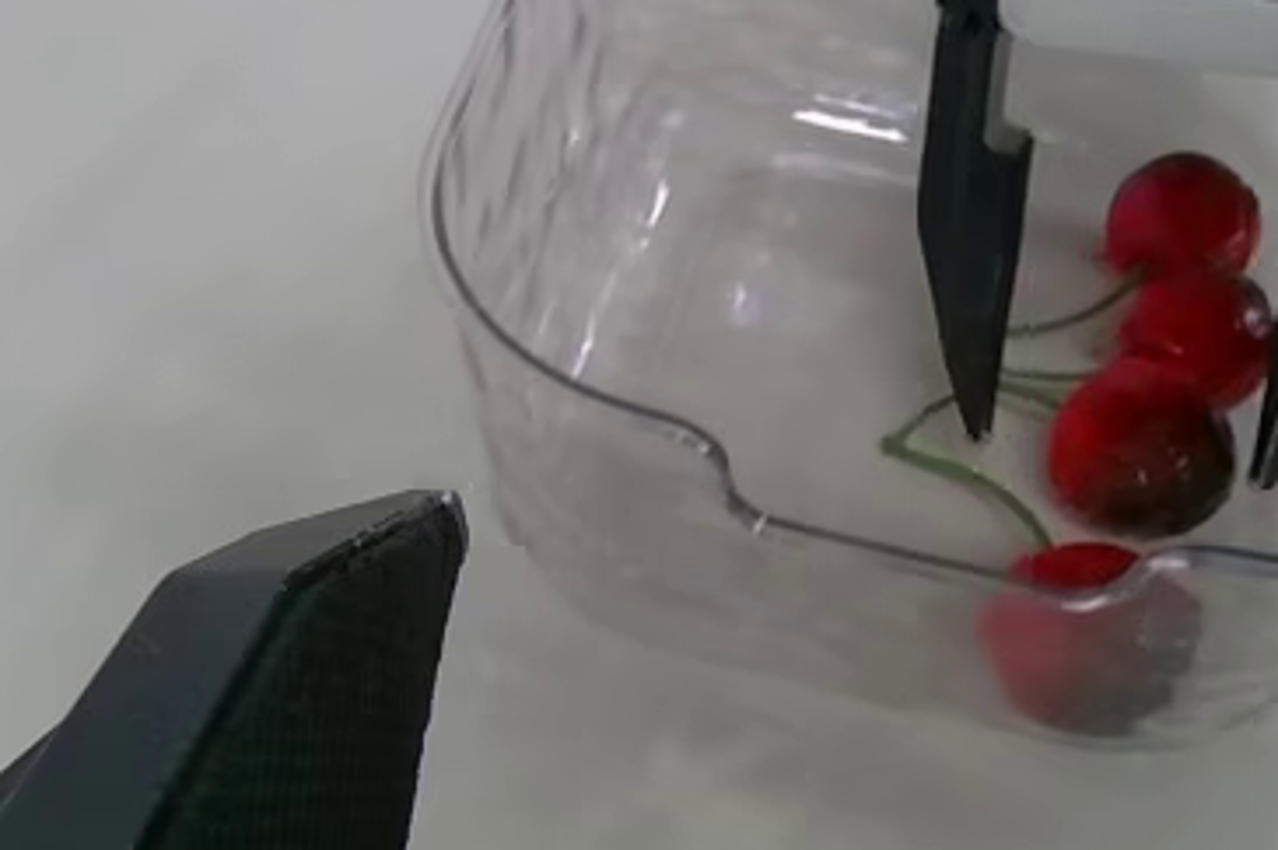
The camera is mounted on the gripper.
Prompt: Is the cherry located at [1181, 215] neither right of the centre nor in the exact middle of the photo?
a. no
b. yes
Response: a

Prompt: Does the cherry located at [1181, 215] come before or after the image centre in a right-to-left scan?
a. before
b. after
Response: a

